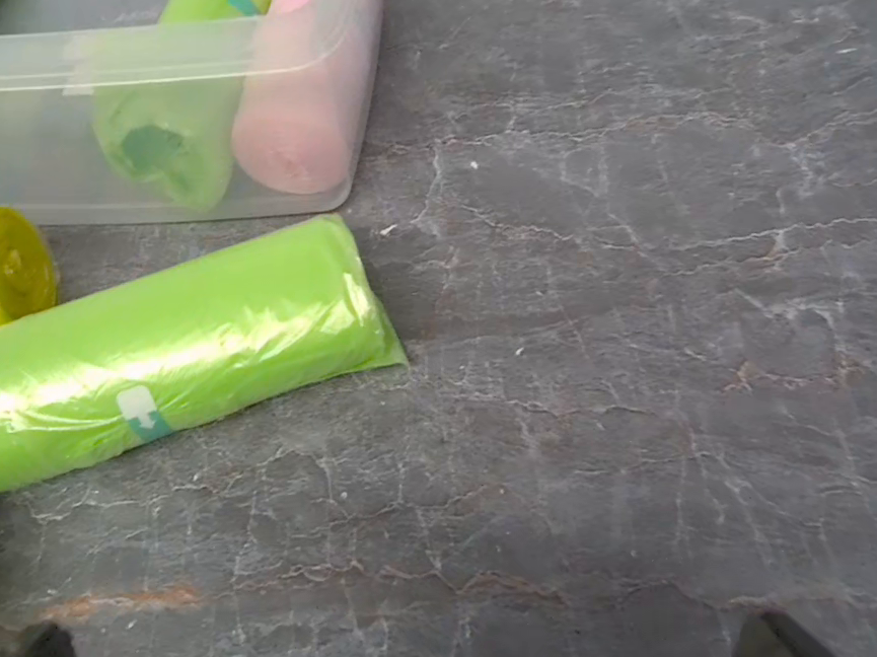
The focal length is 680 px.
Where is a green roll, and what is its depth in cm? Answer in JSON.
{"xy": [141, 361], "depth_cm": 21.4}
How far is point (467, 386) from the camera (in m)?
0.24
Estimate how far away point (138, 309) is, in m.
0.22
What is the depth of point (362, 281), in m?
0.22
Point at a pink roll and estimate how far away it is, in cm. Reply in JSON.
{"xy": [303, 102], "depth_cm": 23.3}
